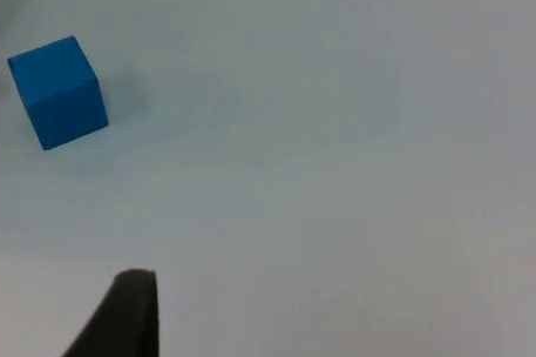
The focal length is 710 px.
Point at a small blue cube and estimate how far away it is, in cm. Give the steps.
Pixel: (54, 76)
Edges: (42, 47), (78, 136)
Size in pixels = sqrt((78 - 42)^2 + (136 - 47)^2) = 96 px
Physical size: about 6.6 cm
Distance = focal length * physical size / size in pixels = 710 * 6.6 / 96 = 48.8 cm
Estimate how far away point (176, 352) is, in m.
0.397
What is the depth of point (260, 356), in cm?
39.3
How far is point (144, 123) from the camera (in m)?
0.507
